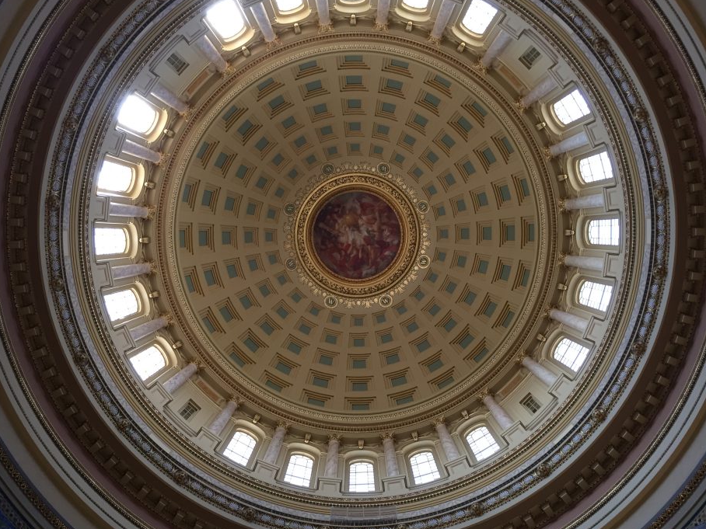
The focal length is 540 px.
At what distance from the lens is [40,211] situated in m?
16.8

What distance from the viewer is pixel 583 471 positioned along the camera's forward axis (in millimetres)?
17901

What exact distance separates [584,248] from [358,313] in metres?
14.0

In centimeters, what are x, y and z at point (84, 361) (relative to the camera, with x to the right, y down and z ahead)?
(-911, 330, 1836)

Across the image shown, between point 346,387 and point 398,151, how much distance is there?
1443cm

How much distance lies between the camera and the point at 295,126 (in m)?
31.0

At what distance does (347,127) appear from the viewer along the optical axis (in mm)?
31926

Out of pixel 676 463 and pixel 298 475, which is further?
pixel 298 475

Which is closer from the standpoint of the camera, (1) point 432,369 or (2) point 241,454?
(2) point 241,454

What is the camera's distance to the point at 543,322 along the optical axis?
27.8 m

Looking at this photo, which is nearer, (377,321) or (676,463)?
(676,463)

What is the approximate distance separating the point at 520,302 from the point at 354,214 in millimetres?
11181

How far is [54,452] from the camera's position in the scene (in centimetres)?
1604

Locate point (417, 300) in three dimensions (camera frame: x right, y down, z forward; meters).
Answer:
(4.00, 2.24, 33.60)

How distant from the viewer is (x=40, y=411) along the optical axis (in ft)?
53.2

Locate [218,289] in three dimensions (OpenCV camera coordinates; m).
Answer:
(-7.74, 1.44, 31.12)

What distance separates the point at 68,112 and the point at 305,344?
787 inches

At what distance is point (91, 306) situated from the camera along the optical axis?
788 inches

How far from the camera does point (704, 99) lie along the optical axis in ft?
47.1

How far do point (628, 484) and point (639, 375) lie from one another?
354cm

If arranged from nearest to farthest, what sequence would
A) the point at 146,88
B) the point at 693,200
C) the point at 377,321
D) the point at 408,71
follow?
1. the point at 693,200
2. the point at 146,88
3. the point at 408,71
4. the point at 377,321

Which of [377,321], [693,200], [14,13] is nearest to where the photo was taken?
[14,13]

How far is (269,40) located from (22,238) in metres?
13.2
